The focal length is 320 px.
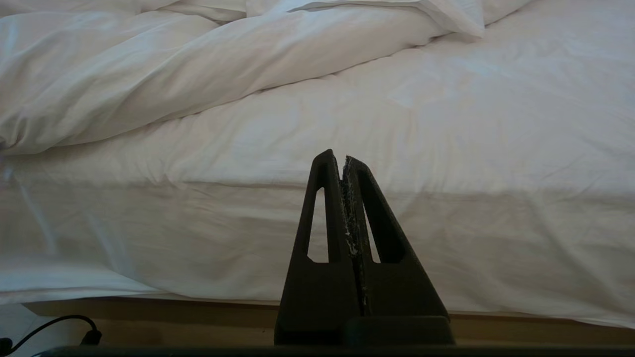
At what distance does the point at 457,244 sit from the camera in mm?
395

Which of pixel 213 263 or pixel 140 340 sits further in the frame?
pixel 140 340

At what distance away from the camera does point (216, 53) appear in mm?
384

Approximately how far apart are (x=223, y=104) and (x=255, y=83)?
0.049 m

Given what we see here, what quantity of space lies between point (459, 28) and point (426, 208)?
1.183ft

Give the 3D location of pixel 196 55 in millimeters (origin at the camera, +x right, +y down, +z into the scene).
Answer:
(-142, -147, 373)

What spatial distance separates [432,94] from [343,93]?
4.94 inches

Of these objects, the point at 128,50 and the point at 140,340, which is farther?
the point at 140,340

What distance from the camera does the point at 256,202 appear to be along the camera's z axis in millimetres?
383

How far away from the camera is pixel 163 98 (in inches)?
14.37

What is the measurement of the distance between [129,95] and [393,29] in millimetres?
387

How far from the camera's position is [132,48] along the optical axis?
353 millimetres

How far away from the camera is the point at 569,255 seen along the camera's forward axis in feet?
1.304

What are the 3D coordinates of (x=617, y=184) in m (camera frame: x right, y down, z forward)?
(0.338, 0.004, 0.361)

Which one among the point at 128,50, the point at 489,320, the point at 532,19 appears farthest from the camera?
the point at 532,19

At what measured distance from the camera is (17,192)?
404mm

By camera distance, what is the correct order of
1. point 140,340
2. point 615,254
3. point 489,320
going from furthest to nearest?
point 140,340, point 489,320, point 615,254

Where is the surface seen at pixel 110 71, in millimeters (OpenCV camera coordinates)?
(-220, -116, 337)

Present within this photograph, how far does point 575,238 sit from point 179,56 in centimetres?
51.3

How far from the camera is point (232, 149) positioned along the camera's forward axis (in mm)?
379

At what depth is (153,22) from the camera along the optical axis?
1.373 feet

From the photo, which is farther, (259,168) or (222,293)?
(222,293)

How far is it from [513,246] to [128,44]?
514 millimetres
